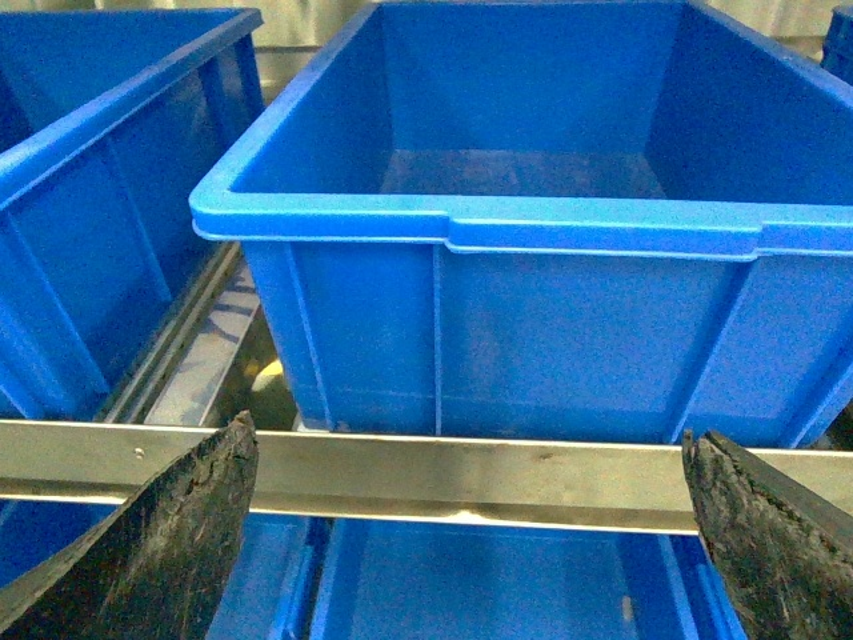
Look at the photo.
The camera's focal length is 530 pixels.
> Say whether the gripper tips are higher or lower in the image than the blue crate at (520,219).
The gripper tips are lower in the image.
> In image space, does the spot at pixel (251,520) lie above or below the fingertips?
In the camera image, the spot at pixel (251,520) is below the fingertips.
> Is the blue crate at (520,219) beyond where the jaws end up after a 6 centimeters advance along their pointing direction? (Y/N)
Y
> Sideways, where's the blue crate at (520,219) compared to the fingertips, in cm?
Estimate: 2.8 centimeters right.
